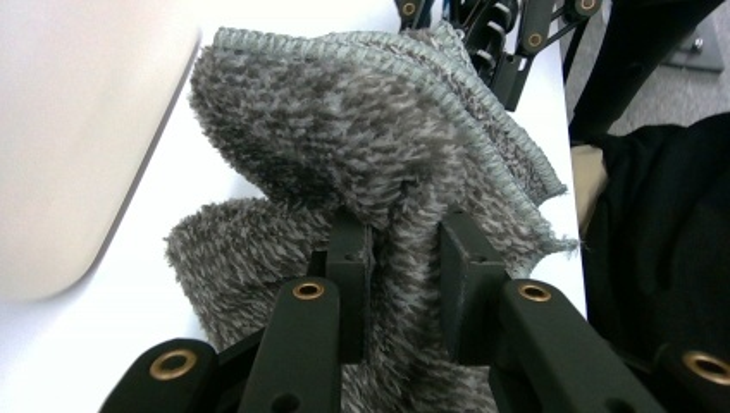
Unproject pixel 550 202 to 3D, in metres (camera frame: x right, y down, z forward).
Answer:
(0.128, -0.003, 0.257)

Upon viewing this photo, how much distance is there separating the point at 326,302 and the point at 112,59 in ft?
0.74

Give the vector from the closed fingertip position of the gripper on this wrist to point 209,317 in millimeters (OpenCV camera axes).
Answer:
(-66, 33, 21)

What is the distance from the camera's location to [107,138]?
0.22m

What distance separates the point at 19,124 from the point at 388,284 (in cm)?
18.7

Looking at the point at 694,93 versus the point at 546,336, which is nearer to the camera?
the point at 546,336

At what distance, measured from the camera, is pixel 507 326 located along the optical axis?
0.223 feet

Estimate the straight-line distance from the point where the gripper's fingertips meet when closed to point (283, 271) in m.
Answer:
0.04

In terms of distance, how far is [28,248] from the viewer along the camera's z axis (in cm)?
18.8

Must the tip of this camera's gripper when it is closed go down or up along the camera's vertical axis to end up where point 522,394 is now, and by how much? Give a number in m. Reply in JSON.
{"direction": "down", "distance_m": 0.026}

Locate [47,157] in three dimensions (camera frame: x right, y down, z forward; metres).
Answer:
(-0.159, -0.025, 0.186)

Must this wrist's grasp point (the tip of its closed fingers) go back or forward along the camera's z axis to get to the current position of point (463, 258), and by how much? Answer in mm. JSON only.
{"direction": "back", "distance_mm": 36}

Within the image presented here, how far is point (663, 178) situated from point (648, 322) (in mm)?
136

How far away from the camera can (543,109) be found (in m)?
0.29

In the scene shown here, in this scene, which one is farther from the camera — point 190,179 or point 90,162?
point 190,179

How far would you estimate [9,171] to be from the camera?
16.9 cm

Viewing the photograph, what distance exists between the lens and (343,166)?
93mm

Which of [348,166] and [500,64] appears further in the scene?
[500,64]

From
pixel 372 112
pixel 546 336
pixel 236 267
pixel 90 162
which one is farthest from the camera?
pixel 90 162

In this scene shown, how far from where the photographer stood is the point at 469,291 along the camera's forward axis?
7.7cm

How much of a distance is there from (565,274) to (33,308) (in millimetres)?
334

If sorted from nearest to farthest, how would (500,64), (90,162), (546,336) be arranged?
(546,336) → (500,64) → (90,162)

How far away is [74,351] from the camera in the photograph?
0.723 feet

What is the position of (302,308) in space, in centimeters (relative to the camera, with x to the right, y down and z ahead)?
(-1.1, 1.8, 6.7)

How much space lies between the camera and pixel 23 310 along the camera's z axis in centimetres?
22.9

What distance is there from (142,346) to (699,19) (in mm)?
548

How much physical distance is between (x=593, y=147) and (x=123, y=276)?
1.464 ft
